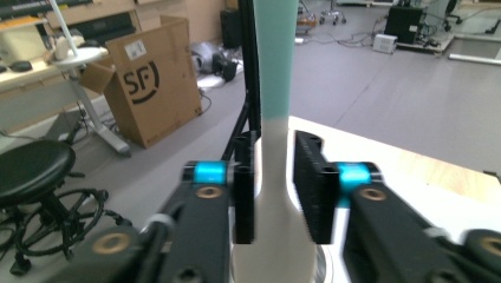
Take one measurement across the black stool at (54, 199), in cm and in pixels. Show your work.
True size ~ 42.8 cm
Opposite edges: (35, 142), (70, 246)
Size in the image = sqrt((70 - 35)**2 + (246 - 142)**2) = 110 px
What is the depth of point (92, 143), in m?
1.749
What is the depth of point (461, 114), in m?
1.712
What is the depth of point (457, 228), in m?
0.377
